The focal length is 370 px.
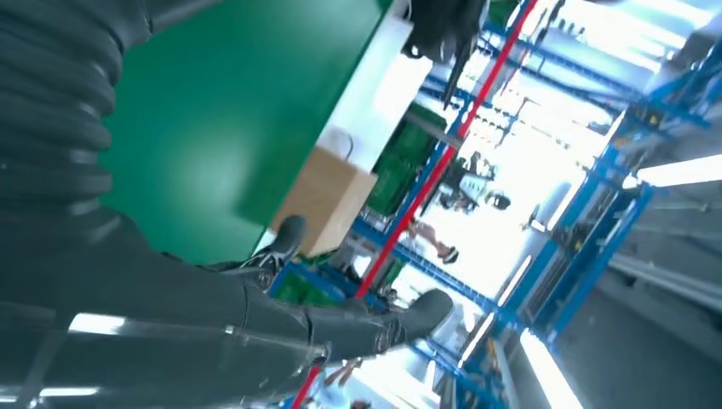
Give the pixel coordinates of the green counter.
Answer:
(230,111)

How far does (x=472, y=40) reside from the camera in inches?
33.02

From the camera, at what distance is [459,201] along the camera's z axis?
406.1 cm

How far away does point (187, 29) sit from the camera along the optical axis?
1.271 feet

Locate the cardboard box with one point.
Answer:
(328, 195)

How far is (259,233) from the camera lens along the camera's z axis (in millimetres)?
771
